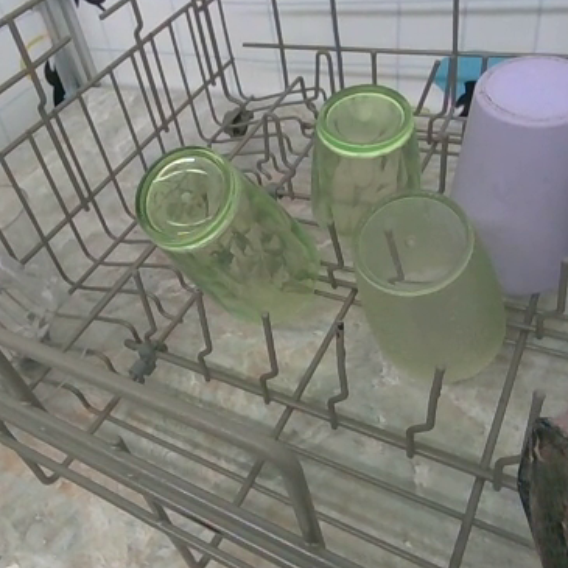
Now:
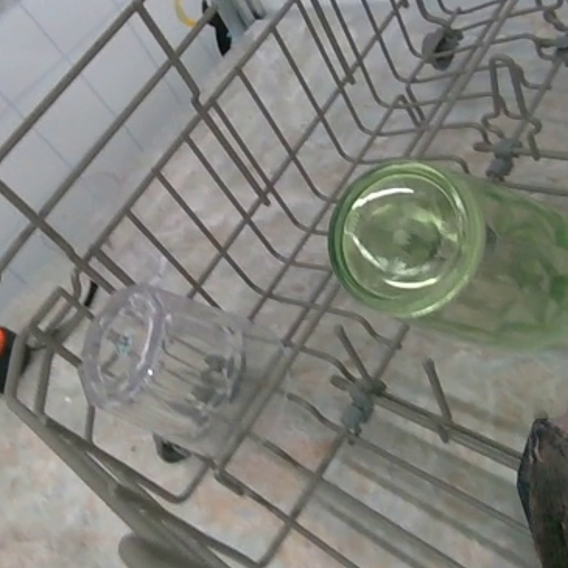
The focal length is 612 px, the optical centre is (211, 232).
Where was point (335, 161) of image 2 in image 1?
hidden
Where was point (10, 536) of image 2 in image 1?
out of view
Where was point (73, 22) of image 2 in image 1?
out of view
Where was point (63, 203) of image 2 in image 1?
out of view
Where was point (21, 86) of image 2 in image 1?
out of view
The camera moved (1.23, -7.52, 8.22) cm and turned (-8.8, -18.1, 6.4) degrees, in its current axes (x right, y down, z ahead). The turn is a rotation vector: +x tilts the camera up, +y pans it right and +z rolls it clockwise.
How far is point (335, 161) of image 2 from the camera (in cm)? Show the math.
Match in image 1: hidden, so can't triangulate
Depth by eye ≈ 53.0 cm
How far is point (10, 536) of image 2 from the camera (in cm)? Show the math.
Match in image 1: out of view, so can't triangulate
Depth by eye ≈ 44.7 cm
